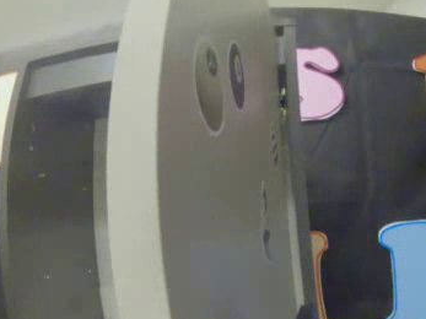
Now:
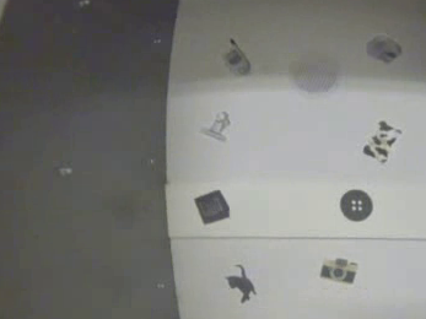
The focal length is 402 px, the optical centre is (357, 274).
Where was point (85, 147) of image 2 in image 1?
[52, 264]
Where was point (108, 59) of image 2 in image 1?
[57, 211]
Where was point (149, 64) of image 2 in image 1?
[79, 208]
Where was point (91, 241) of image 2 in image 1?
[60, 316]
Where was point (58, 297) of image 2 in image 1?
out of view
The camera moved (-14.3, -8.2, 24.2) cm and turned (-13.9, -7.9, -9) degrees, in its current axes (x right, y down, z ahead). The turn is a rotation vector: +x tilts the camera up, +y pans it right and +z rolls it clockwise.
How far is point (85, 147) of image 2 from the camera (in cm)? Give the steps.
In image 1: (52, 264)
Lens distortion: too large to triangulate
Depth by eye ≈ 25.1 cm
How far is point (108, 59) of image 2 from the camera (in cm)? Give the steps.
In image 1: (57, 211)
Lens distortion: too large to triangulate
Depth by eye ≈ 25.2 cm
